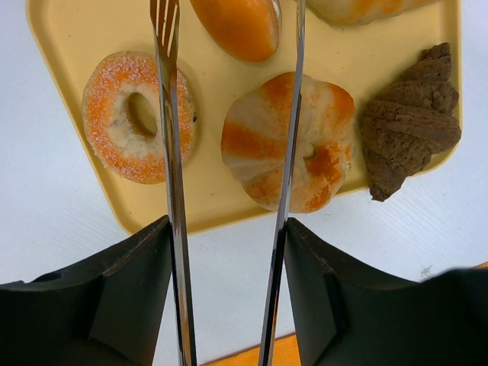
Along where the gripper points, the separation between its tips and the bread at pixel (245, 27) is 12.1 cm.
Between the sugared doughnut at pixel (133, 152) and the yellow tray at pixel (75, 32), the closer to the fingers is the sugared doughnut.
Laterally, the bread at pixel (245, 27) lies away from the gripper tips by 0.7 cm to the right.
